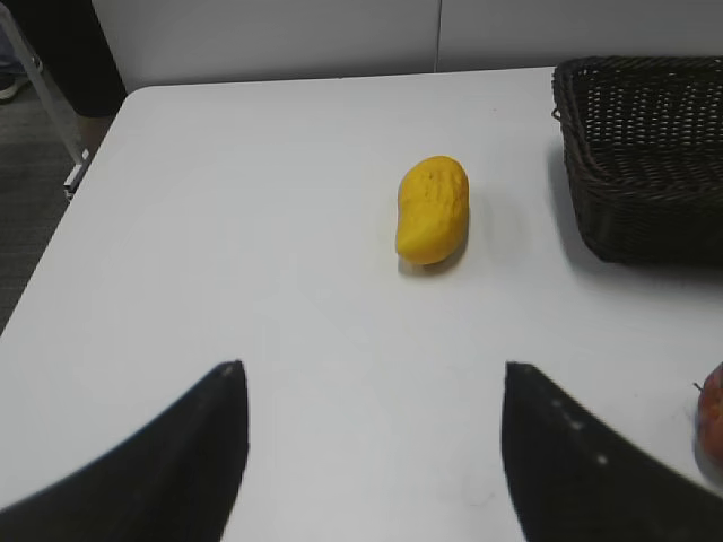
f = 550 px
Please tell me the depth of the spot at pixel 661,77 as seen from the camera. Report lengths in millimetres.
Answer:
505 millimetres.
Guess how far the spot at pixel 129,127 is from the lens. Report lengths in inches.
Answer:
25.3 inches.
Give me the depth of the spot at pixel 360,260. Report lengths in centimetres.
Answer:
48.6 centimetres.
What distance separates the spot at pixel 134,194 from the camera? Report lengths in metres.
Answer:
0.560 metres.
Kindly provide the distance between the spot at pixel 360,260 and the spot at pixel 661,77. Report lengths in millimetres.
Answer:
318 millimetres.
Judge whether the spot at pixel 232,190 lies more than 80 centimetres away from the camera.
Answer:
No.
